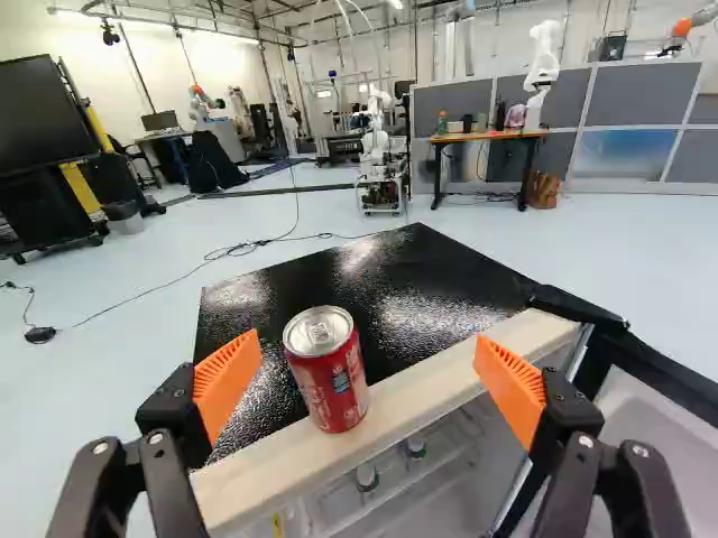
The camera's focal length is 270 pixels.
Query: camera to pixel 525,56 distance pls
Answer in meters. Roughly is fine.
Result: Looking through the camera, pixel 525,56 is about 6.2 m away.
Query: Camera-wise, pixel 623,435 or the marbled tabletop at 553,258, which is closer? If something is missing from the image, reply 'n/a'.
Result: n/a
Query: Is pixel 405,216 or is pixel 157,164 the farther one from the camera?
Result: Between pixel 405,216 and pixel 157,164, the one lying at greater depth is pixel 157,164.
